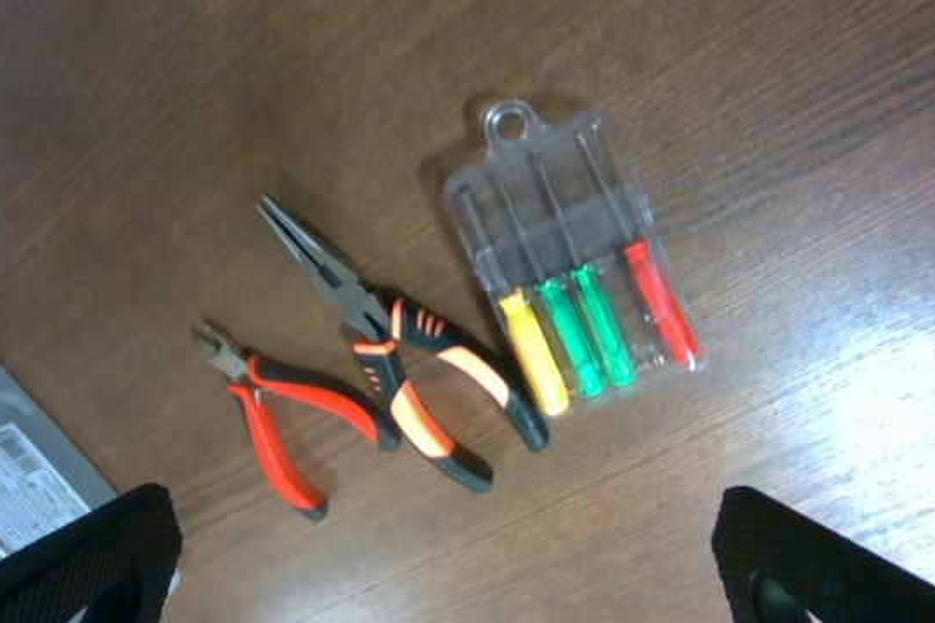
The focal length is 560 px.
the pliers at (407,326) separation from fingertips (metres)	0.155
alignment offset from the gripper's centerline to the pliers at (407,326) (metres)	left by 0.017 / down by 0.038
